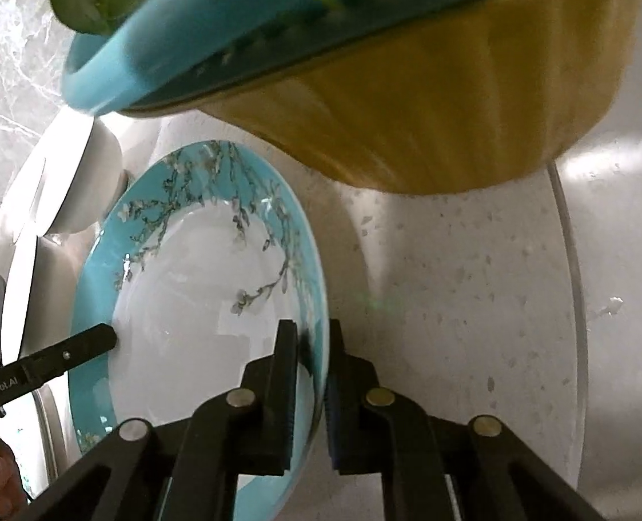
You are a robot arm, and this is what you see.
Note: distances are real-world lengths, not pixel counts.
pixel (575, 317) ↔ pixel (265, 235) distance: 12.8cm
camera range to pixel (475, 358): 10.6cm
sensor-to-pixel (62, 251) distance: 24.5cm
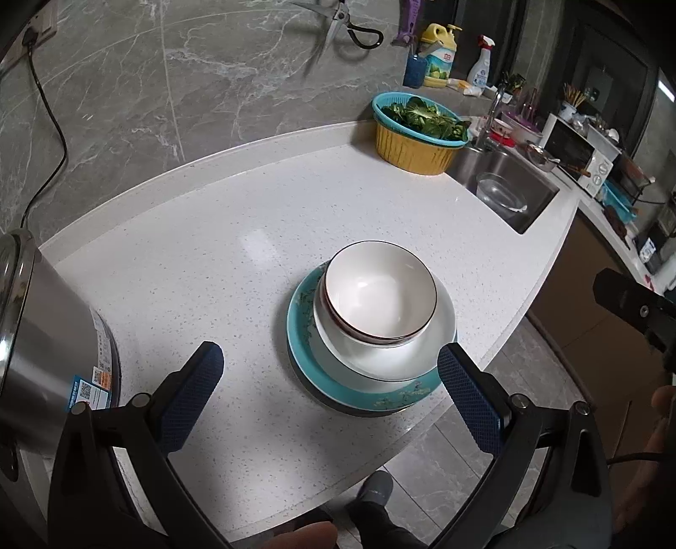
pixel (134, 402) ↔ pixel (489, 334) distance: 41.6cm
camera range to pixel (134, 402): 6.1cm
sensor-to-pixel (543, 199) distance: 85.0cm
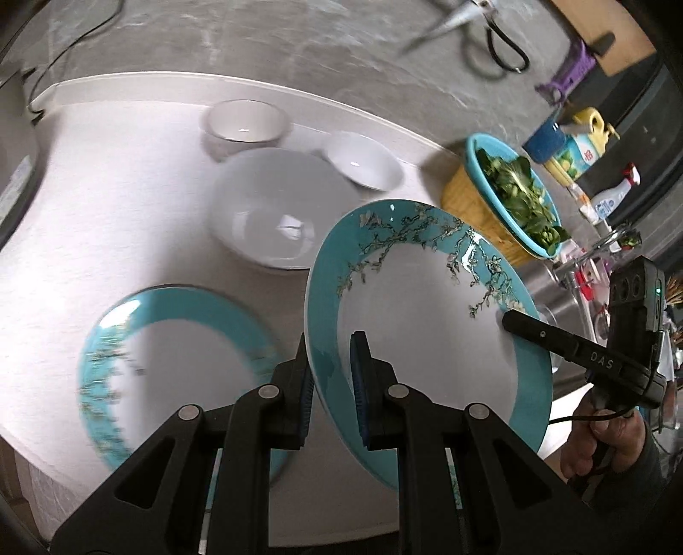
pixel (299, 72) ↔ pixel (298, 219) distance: 27.2cm
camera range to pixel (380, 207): 17.0cm
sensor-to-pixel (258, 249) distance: 26.7cm
